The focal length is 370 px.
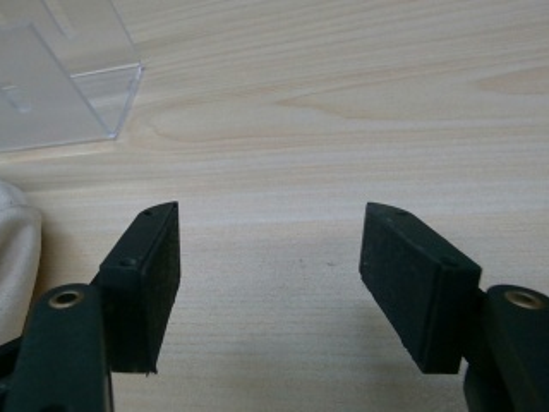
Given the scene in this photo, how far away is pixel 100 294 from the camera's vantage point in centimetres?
6.6

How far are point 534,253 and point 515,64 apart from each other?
0.09 m

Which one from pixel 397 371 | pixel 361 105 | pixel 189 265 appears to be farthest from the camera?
pixel 361 105

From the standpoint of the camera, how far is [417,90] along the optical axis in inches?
6.85

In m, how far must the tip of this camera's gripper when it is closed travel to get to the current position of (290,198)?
0.04

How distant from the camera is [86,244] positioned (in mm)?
156

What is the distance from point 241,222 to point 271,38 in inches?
4.99

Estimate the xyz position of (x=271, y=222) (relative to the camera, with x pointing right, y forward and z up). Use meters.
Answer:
(-0.001, 0.146, -0.006)

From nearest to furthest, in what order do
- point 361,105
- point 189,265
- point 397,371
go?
point 397,371, point 189,265, point 361,105

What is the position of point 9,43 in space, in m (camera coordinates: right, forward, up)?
(-0.115, 0.151, 0.071)

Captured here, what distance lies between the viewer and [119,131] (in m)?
0.20

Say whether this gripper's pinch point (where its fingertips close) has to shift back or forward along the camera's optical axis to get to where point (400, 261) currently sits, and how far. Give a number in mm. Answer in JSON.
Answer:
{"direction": "back", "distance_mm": 31}

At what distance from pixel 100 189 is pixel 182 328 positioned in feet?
0.28

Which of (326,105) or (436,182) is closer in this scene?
(436,182)

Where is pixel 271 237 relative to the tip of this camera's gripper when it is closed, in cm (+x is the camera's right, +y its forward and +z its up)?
(0.1, 3.0, -0.6)

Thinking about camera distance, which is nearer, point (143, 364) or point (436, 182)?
point (143, 364)

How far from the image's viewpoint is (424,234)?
0.08m

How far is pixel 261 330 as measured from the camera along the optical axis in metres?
0.12

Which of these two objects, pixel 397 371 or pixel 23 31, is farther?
pixel 23 31

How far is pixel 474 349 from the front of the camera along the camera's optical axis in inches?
2.76

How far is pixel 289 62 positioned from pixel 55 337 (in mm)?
182

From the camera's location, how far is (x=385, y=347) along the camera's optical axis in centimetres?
11.4

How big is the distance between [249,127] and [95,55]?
0.12m

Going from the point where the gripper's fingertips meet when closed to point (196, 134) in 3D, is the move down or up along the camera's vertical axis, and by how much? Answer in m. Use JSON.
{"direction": "up", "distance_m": 0.042}

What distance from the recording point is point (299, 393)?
0.11 m

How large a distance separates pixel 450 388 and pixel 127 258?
93mm

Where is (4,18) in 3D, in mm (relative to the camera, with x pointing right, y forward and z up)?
(-159, 204, 111)
